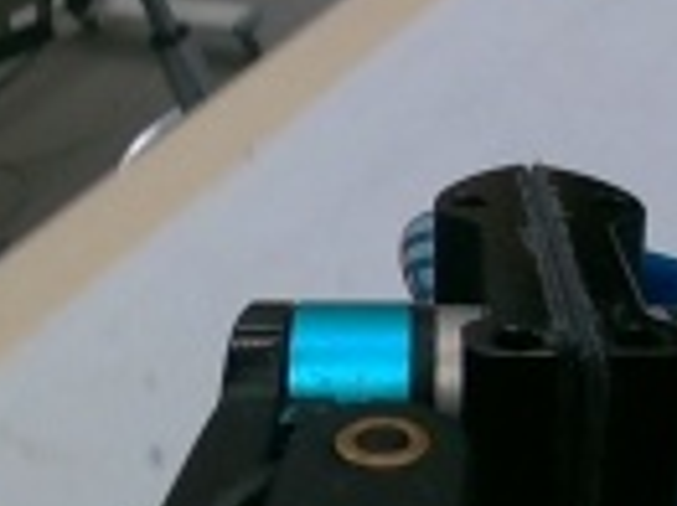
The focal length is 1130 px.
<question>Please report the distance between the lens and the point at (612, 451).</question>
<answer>8.5 centimeters</answer>
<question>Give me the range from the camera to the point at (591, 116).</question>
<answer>40.3 centimeters</answer>
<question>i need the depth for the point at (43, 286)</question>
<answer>43.8 centimeters</answer>
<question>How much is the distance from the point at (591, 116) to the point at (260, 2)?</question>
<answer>167.9 centimeters</answer>
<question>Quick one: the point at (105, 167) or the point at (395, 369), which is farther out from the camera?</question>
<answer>the point at (105, 167)</answer>
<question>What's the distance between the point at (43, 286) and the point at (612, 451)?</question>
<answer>37.7 centimeters</answer>
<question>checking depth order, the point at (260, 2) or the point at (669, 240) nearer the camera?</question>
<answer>the point at (669, 240)</answer>
